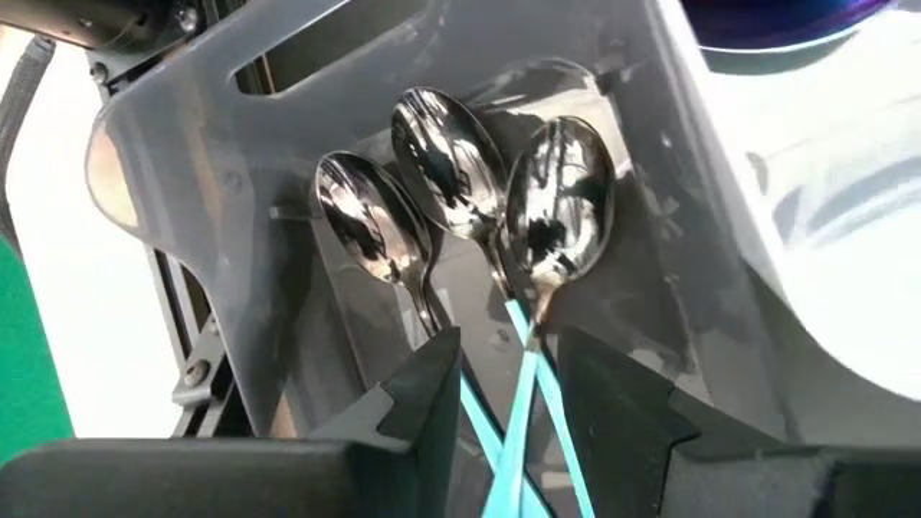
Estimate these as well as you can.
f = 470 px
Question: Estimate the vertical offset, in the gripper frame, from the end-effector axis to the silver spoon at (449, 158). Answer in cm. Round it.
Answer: It's 4 cm up in the gripper's frame.

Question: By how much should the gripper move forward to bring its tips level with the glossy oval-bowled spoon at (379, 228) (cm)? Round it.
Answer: 5 cm ahead.

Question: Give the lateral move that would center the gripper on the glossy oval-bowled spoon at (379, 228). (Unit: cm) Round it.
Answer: I'd say 4 cm left.

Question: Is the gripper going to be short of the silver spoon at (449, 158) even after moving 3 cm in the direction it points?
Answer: yep

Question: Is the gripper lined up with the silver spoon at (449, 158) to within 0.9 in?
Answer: nope

